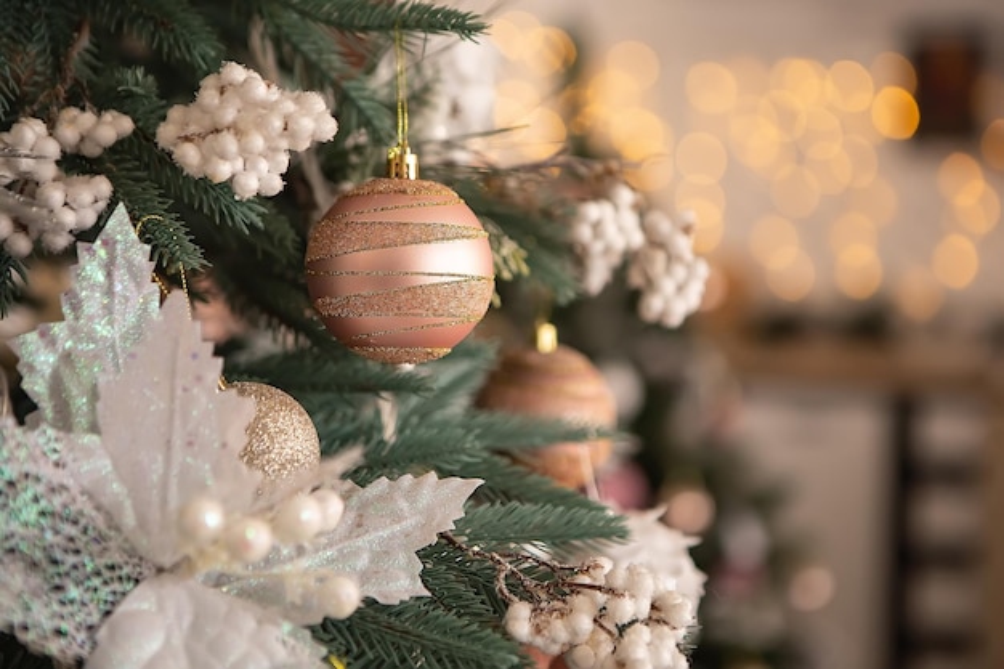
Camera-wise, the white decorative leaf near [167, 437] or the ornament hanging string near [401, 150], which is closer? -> The white decorative leaf.
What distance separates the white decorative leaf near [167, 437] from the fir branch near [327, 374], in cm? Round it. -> 14 centimetres.
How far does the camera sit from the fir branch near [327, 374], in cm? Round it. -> 59 centimetres.
